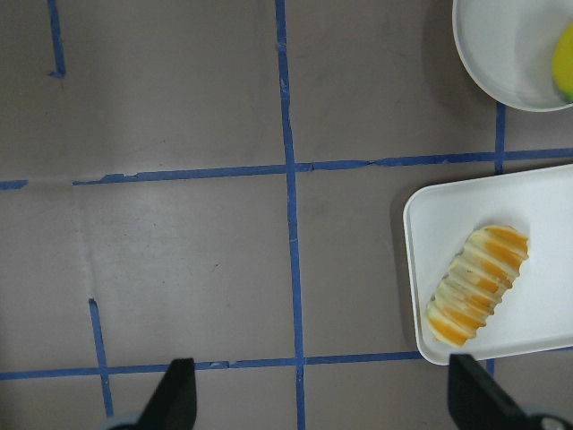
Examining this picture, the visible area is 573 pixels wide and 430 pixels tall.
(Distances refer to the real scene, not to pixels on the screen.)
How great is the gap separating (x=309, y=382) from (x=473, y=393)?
1.383 feet

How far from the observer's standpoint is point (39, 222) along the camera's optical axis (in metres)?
0.48

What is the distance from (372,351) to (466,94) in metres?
0.32

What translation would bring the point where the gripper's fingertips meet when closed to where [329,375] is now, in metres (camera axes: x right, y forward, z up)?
(0.040, 0.355, -0.141)

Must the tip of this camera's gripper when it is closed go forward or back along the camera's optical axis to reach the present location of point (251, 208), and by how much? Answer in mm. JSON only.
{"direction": "forward", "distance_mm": 317}

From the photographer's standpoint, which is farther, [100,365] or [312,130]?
[100,365]

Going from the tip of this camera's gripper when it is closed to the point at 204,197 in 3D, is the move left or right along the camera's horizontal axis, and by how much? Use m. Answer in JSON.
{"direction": "left", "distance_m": 0.107}

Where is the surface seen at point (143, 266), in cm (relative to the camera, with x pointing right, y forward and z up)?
(-17.0, 48.9, -6.0)

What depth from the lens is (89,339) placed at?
0.51 metres

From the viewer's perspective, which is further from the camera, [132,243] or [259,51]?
[132,243]

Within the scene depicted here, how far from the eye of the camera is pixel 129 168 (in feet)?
1.53

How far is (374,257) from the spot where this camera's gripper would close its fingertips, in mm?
340

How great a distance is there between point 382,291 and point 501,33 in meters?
0.31

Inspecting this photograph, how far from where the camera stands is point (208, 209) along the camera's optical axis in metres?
0.48

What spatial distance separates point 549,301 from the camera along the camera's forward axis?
1.630 feet

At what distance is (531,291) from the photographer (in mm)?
495

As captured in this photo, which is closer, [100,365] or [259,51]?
[259,51]

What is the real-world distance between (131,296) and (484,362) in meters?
0.44

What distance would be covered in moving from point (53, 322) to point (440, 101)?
52.1cm

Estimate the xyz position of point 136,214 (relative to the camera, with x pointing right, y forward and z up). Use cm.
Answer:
(-17.4, 47.7, 0.1)

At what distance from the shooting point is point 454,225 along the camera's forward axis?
18.89 inches

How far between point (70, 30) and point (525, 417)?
1.677ft

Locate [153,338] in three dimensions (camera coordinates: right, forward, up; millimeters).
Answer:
(-164, 506, -150)

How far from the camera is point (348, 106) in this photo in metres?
0.46

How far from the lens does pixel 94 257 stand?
487 mm
